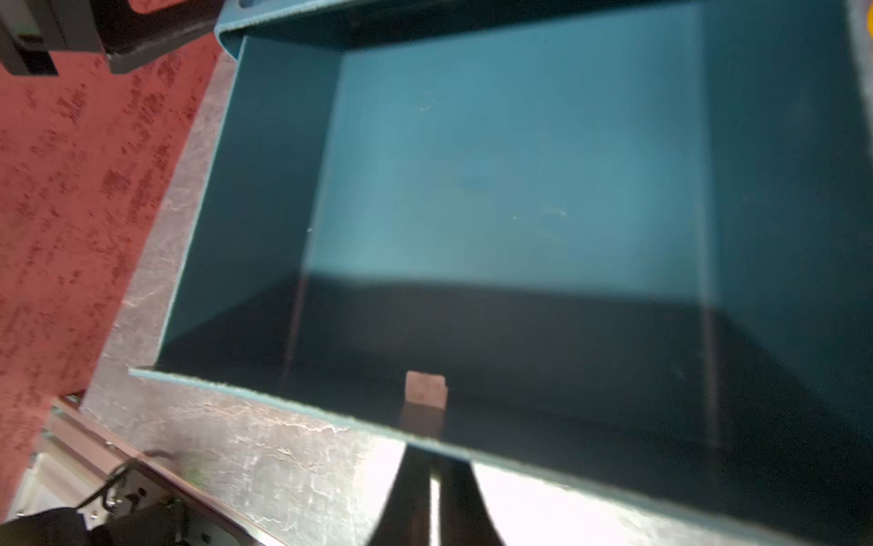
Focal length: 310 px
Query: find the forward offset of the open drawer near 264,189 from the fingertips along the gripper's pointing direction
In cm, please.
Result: Roughly 7.4cm ahead of the tips.
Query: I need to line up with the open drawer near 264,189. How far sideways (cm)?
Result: Best guess: 7.6cm left.
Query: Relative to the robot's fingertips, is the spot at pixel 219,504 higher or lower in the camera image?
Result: The spot at pixel 219,504 is lower in the camera image.
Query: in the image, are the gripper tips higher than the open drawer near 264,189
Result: No.
